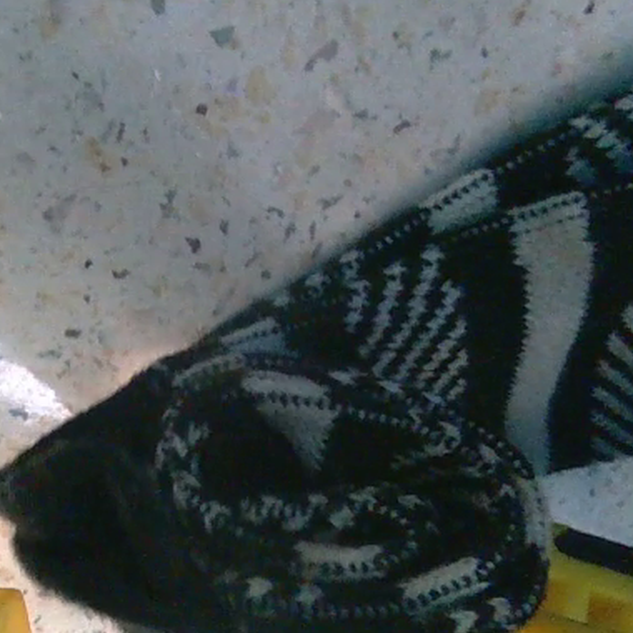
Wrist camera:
Do I correct left or right to get aligned with the black striped sock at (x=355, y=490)? Tell me briefly. The black striped sock? right.
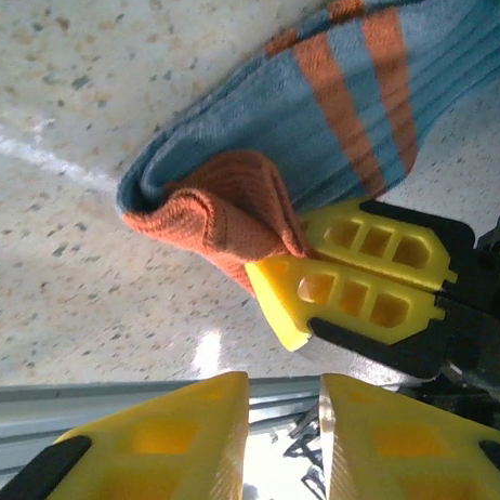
Do I correct left or right to get aligned with the grey-blue sock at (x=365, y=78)? Tell me briefly. The grey-blue sock? right.
